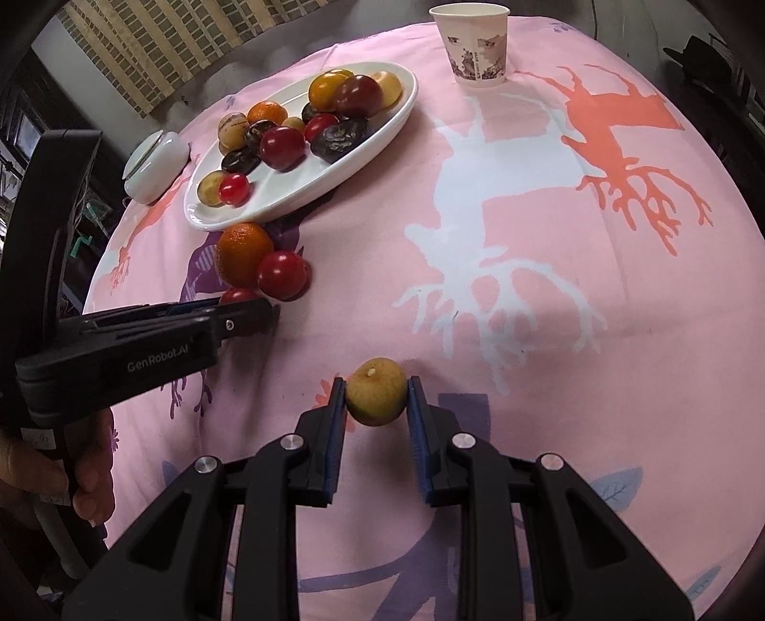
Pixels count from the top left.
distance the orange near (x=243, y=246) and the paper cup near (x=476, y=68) 25.0 cm.
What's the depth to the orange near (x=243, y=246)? 16.9 cm.
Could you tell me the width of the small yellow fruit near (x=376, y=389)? 2.3 cm.
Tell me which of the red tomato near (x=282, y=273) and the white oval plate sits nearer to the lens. The red tomato.
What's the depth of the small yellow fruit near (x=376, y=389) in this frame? 10.3 cm.
